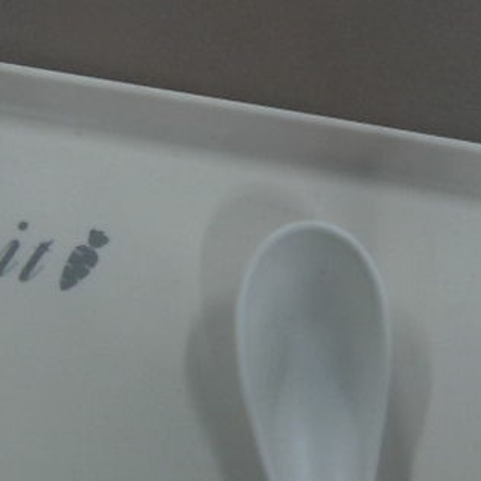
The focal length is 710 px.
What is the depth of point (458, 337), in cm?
18.1
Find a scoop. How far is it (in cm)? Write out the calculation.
Position in the image: (312, 321)
Opposite edges: (241, 380), (387, 380)
Size in pixels = 387 - 241 = 146 px
Actual size ~ 3.4 cm
Depth = focal length * actual size / size in pixels = 710 * 3.4 / 146 = 16.5 cm
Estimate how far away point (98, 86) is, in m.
0.188
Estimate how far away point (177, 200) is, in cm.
18.8
